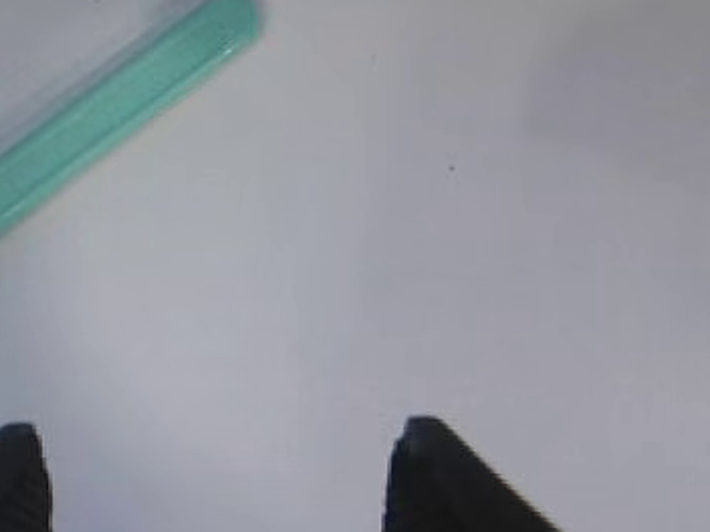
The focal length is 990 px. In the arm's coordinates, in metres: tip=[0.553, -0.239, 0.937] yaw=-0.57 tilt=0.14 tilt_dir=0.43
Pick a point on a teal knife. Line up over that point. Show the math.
Teal knife: at (47, 160)
Going straight down, the gripper lands at: (160, 171)
Offset right in the image ~ -0.028 m
Offset up in the image ~ 0.006 m
Image right, in the arm's axes = (cos(yaw), sin(yaw)) = (cos(-0.57), sin(-0.57)) = (0.842, -0.540)
Image up, in the arm's axes = (-sin(yaw), cos(yaw)) = (0.540, 0.842)
Move = offset right * image right + offset up * image up = -0.028 * (0.842, -0.540) + 0.006 * (0.540, 0.842) = (-0.020, 0.020) m
Target = tip + move = (0.553, -0.239) + (-0.020, 0.020) = (0.533, -0.219) m
Length of the move = sqrt((-0.020)**2 + 0.020**2) = 0.028 m
Lined up before the move (within 0.02 m)? 0.028 >= 0.02, so no
